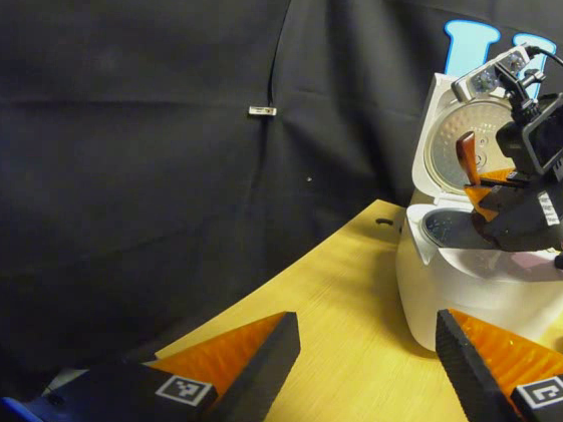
<question>I need to know: is the light wood-grain table at [344, 364] nearer the camera than the white rice cooker at [469, 285] is?</question>
<answer>No</answer>
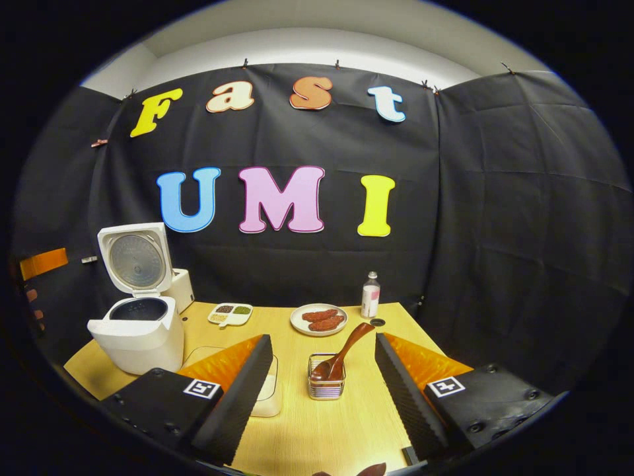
<question>I need to know: is the small bottle at [370, 295] nearer the camera than the wooden spoon at [343, 350] is?</question>
<answer>No</answer>
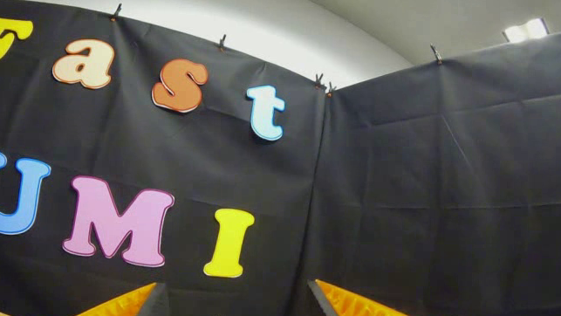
<question>I need to know: is pixel [134, 183] nearer the camera than pixel [233, 0] is?</question>
<answer>Yes</answer>
